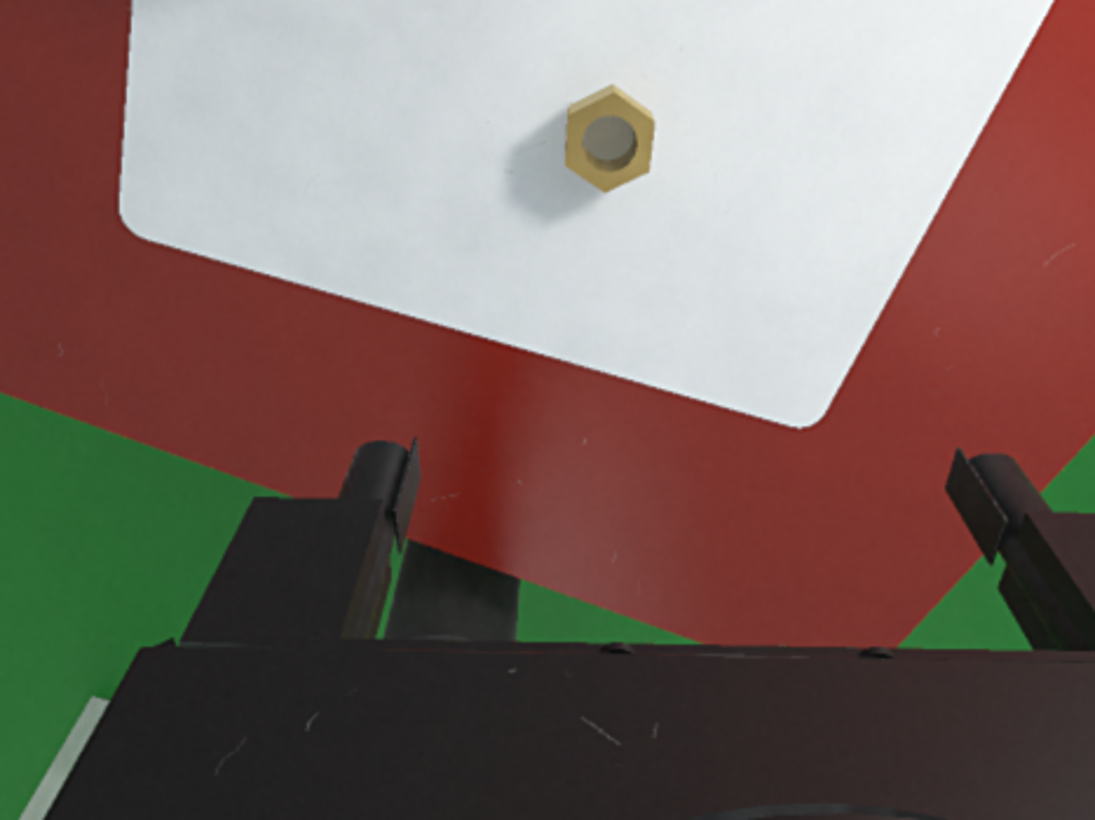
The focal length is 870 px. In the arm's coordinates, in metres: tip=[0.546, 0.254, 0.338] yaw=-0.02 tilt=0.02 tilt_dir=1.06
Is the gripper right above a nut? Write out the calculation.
Nut: pixel (627, 160)
Going straight down, the gripper lands at: (618, 142)
Offset right in the image ~ 0.004 m
Offset up in the image ~ -0.005 m
Image right, in the arm's axes = (cos(yaw), sin(yaw)) = (cos(-0.02), sin(-0.02)) = (1.000, -0.020)
Image up, in the arm's axes = (-sin(yaw), cos(yaw)) = (0.020, 1.000)
Move = offset right * image right + offset up * image up = 0.004 * (1.000, -0.020) + (-0.005) * (0.020, 1.000) = (0.004, -0.005) m
Target = tip + move = (0.546, 0.254) + (0.004, -0.005) = (0.550, 0.249) m
Length of the move = sqrt(0.004**2 + (-0.005)**2) = 0.006 m
Lined up (within 0.02 m)? 0.006 < 0.02, so yes
